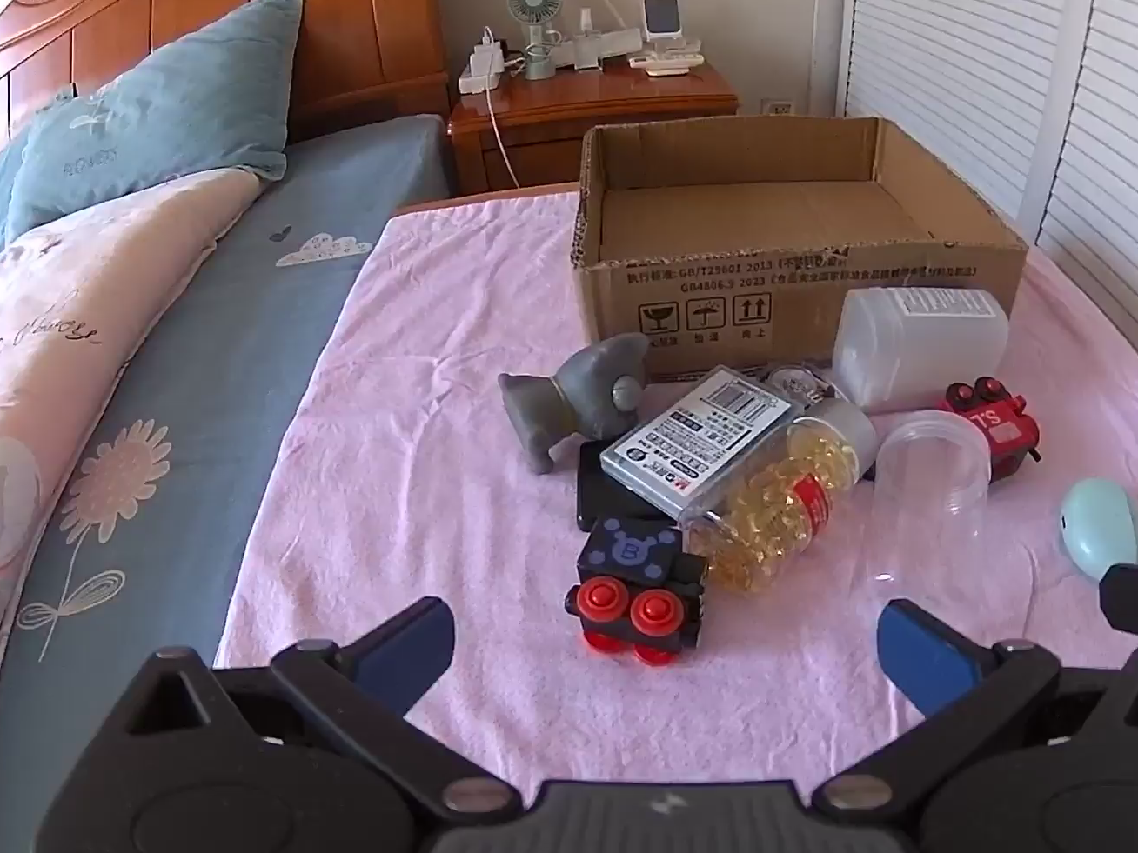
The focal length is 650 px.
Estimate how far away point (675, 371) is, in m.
0.356
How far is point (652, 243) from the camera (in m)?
0.445
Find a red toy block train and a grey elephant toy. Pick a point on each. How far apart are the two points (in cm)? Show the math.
Red toy block train: pixel (1000, 413), depth: about 29.7 cm
Grey elephant toy: pixel (594, 389), depth: about 29.9 cm
Offset across the image: about 20.3 cm
Depth offset = 29.9 - 29.7 = 0.2 cm
Straight-line distance = sqrt(offset across the image^2 + depth offset^2) = sqrt(20.3^2 + 0.2^2) = 20.3 cm
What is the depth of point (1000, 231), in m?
0.336
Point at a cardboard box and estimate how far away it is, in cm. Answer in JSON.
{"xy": [719, 264], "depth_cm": 30.9}
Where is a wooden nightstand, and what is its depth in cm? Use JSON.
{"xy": [541, 119], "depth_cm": 92.9}
